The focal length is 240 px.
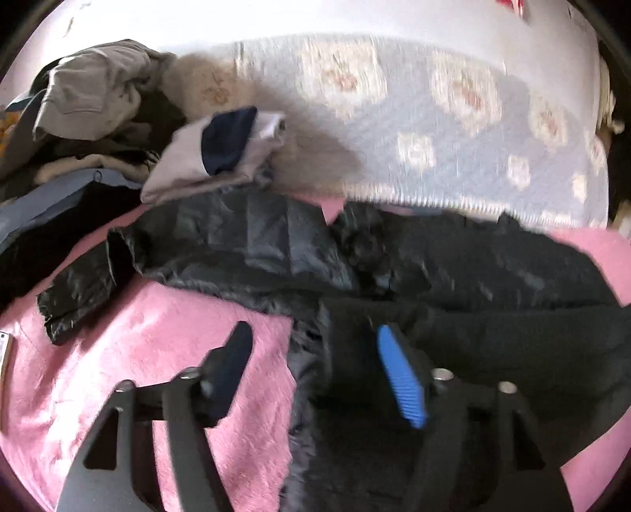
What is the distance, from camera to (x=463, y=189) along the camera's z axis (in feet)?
1.453

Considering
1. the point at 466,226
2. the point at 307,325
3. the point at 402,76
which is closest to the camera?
the point at 307,325

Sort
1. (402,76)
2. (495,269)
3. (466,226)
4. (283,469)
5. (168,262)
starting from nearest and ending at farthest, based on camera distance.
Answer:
1. (283,469)
2. (168,262)
3. (495,269)
4. (466,226)
5. (402,76)

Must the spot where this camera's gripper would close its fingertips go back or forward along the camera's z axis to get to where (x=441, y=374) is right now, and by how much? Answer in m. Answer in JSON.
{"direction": "back", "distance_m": 0.061}

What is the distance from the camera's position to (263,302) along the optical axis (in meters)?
0.188

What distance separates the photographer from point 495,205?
0.431 metres

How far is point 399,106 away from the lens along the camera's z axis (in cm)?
42.2

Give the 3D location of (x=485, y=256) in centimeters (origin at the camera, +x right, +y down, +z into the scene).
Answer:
(24.2, -0.8, 28.1)

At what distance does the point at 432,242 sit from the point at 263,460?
0.306 meters

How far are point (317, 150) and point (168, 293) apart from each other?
410 mm

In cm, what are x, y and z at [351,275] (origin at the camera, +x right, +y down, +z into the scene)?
(3.4, 1.2, 21.7)

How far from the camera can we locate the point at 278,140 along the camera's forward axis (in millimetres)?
388

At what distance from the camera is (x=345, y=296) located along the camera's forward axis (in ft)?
0.671

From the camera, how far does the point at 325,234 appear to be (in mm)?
249

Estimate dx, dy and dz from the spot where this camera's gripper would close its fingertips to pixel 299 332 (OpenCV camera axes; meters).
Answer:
(-0.011, 0.021, 0.058)

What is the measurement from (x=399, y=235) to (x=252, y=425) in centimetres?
26.5

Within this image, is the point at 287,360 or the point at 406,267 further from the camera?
the point at 406,267

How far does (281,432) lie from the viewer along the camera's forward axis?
137 millimetres

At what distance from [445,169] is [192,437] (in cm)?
57.0

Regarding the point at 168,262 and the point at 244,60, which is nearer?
the point at 168,262

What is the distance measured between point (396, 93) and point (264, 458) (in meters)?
0.614

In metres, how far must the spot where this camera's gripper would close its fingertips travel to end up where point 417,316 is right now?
0.072

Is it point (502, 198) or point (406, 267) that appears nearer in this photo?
point (406, 267)

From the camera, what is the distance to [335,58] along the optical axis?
1.291 ft

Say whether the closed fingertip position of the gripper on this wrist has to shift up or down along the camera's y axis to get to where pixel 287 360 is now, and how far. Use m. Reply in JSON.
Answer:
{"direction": "down", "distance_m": 0.043}

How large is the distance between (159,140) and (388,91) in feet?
1.807

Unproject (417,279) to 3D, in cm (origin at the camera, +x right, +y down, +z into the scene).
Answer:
(11.0, 1.8, 24.1)
